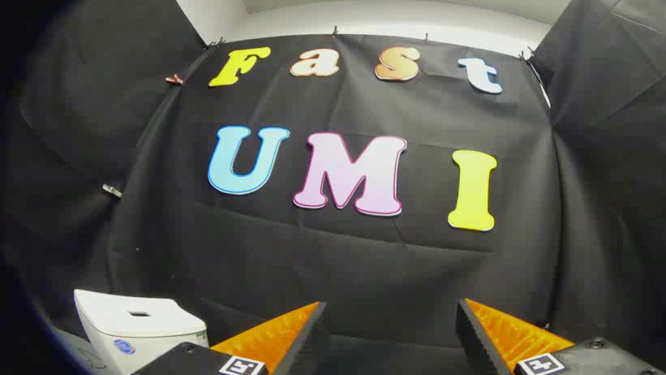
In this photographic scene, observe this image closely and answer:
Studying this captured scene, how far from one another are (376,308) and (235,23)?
3556mm

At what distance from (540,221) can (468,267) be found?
1.081 ft

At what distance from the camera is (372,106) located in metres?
1.05

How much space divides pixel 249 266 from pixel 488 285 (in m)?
0.81

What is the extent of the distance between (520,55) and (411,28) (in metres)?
1.09

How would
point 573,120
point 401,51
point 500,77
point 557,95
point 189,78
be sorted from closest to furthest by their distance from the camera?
point 573,120
point 557,95
point 500,77
point 401,51
point 189,78

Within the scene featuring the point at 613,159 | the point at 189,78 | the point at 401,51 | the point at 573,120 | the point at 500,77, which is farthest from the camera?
the point at 189,78

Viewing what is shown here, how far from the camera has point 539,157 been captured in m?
0.80

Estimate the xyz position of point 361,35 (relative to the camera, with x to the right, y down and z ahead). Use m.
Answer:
(0.106, -1.016, 1.313)

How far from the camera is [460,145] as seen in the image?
89.0cm

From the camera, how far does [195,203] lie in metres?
1.04

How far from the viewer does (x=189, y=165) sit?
1.13 meters

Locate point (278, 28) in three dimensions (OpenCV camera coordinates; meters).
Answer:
(-0.685, -1.860, 2.258)

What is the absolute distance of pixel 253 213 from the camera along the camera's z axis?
0.97m

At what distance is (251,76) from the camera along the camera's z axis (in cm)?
130.7

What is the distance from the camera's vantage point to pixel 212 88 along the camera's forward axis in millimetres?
1334

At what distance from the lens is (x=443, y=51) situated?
118.8 centimetres

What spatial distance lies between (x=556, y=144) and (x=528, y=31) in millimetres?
2171

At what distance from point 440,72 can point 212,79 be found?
129.2cm

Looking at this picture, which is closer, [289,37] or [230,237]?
[230,237]

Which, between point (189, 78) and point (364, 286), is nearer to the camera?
point (364, 286)

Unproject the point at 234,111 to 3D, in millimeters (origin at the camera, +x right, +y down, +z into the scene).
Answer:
(-504, -419, 1212)
